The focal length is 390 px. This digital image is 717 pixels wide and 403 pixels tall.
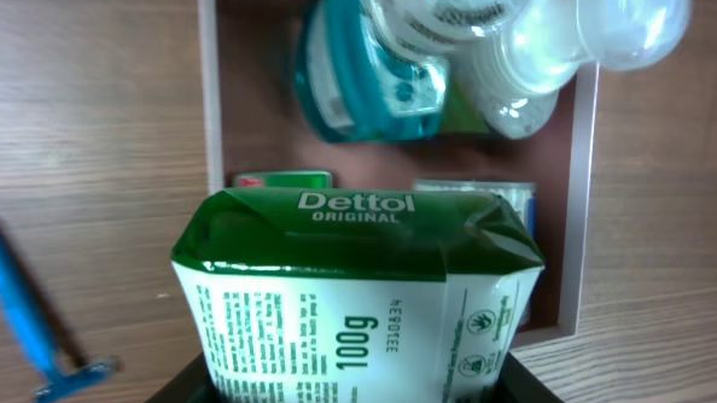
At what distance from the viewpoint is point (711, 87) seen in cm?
35.5

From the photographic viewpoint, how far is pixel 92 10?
0.699 ft

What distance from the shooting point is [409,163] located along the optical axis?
277mm

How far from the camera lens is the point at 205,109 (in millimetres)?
236

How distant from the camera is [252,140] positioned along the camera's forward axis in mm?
245

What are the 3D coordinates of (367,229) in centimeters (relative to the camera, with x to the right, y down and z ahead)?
(0.1, 0.4, 6.2)

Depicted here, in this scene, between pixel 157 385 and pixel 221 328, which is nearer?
pixel 221 328

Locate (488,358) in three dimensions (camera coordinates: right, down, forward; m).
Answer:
(0.021, 0.026, 0.063)

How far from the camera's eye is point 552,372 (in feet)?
1.127

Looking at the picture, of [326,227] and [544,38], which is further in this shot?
[544,38]

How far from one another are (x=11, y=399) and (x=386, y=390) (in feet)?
0.893

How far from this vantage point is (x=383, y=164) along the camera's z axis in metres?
0.272

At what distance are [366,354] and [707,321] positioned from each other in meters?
0.496

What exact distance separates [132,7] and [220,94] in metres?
0.065

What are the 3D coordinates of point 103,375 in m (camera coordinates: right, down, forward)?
(-0.153, 0.105, 0.232)

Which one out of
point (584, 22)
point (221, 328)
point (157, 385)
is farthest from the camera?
point (157, 385)

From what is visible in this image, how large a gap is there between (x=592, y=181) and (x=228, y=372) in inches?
13.58

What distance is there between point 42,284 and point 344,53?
0.218 meters

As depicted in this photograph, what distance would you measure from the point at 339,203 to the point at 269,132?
192 millimetres

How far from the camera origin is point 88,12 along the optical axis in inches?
8.37

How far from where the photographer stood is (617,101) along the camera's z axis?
12.83 inches

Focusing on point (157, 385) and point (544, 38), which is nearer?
point (544, 38)

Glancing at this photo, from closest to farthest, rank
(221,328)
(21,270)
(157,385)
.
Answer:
(221,328)
(21,270)
(157,385)
